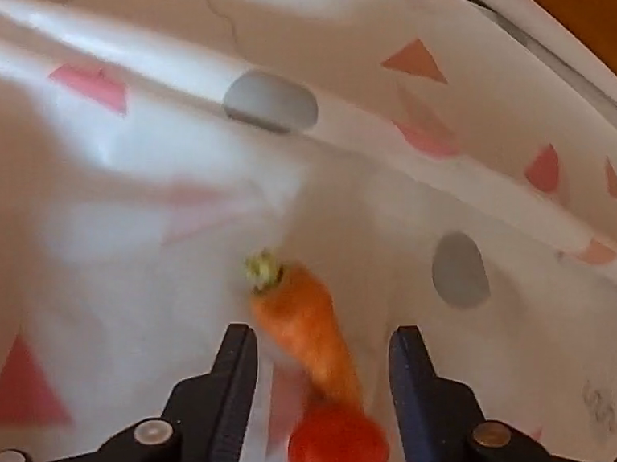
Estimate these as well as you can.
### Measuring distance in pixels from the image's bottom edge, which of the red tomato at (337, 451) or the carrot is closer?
the red tomato

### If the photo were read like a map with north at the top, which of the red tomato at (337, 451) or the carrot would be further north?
the carrot

